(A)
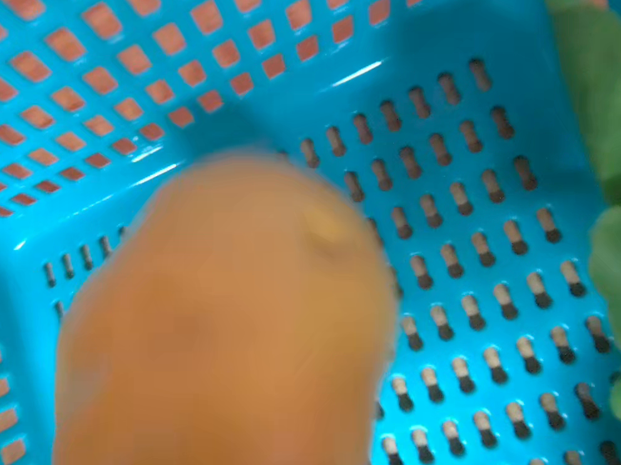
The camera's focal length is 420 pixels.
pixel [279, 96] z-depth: 13.7 cm
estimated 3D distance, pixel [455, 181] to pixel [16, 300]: 16.1 cm
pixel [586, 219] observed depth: 13.7 cm
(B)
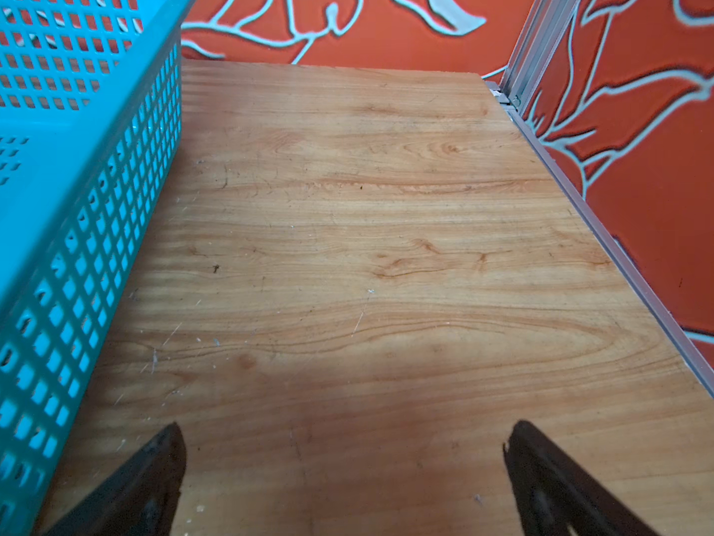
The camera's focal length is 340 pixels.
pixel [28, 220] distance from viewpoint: 8.8 cm
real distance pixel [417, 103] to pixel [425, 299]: 23.7 cm
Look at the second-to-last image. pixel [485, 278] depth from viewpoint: 13.8 cm
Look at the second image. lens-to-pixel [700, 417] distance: 19.7 cm
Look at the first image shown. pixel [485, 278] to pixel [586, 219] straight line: 3.0 cm
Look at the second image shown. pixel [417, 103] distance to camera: 36.1 cm
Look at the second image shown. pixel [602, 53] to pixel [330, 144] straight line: 30.4 cm
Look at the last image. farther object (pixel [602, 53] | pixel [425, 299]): Pixel [602, 53]
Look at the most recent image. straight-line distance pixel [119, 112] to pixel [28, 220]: 5.4 cm
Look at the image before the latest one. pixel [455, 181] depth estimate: 14.0 cm
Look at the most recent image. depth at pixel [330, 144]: 30.0 cm
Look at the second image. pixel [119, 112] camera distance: 12.1 cm
